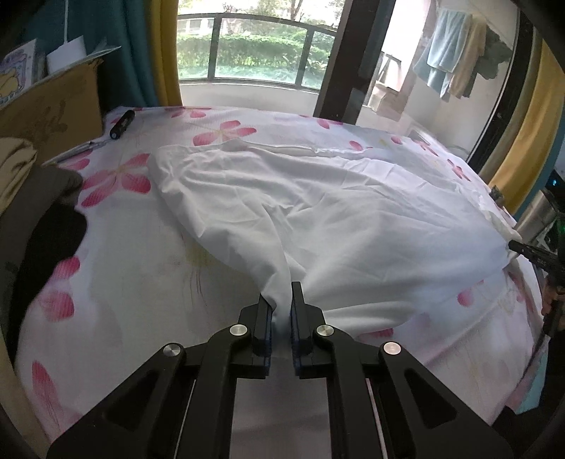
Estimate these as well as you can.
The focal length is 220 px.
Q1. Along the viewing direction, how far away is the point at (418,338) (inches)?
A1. About 5.4 in

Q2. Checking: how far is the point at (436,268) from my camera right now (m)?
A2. About 0.135 m

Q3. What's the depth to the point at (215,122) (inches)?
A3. About 12.3 in

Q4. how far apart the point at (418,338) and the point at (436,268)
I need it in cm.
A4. About 6.0 cm

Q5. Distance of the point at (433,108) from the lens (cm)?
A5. About 159.8 cm

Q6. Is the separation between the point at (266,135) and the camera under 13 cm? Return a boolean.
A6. False

